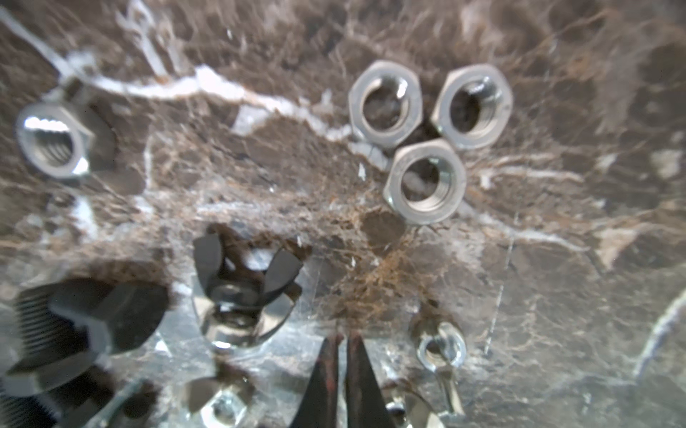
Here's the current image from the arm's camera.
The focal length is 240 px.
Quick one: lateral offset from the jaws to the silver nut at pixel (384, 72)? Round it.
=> right 0.01 m
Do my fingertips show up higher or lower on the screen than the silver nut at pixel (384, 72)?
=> lower
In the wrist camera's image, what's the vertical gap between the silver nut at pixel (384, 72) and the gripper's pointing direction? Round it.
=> up 0.09 m
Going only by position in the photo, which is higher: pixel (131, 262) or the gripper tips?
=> pixel (131, 262)
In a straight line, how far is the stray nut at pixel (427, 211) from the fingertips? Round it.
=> 0.06 m
